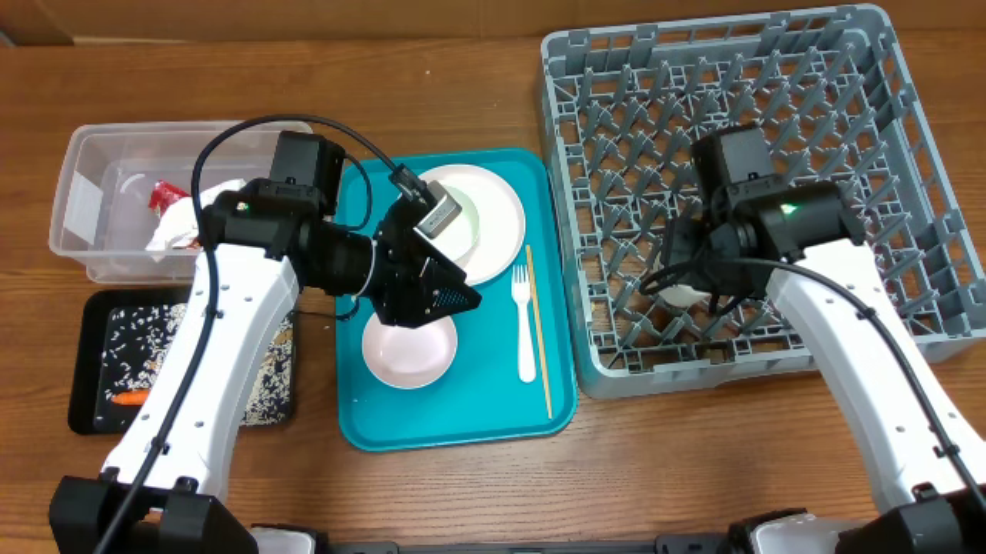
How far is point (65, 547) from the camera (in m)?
0.40
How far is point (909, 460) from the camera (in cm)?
41.5
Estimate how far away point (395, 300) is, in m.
0.62
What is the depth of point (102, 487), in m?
0.40
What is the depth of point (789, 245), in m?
0.50
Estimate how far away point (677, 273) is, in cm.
69.1
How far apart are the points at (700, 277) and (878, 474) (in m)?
0.28
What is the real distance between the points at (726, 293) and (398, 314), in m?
0.32
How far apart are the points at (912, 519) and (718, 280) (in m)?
0.30
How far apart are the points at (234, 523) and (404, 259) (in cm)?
26.3
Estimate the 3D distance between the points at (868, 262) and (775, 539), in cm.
29.0
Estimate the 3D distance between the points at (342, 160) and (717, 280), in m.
0.37
